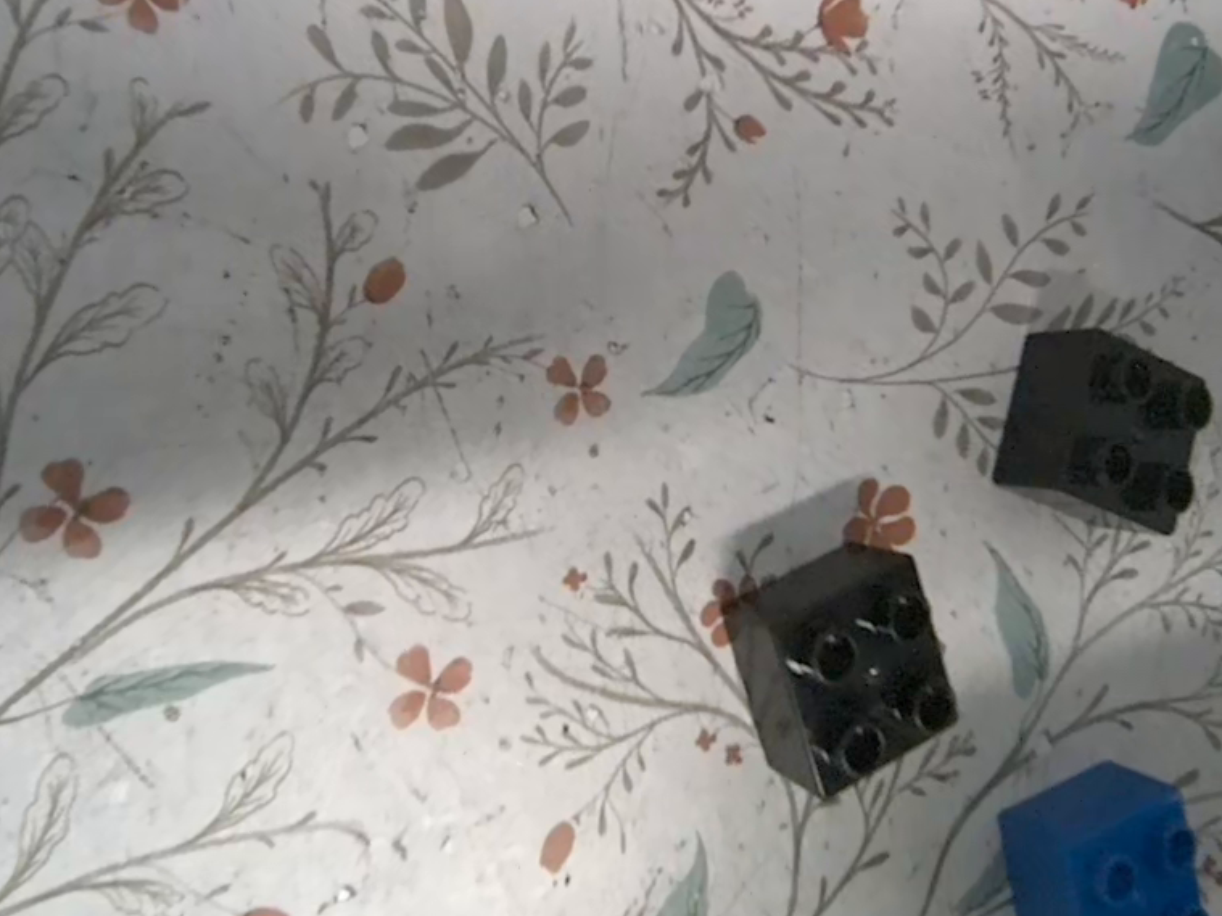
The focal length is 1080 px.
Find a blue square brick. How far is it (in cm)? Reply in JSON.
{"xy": [1100, 876], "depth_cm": 20.6}
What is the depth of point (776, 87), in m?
0.21
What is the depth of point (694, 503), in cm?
20.1
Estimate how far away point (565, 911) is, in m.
0.19
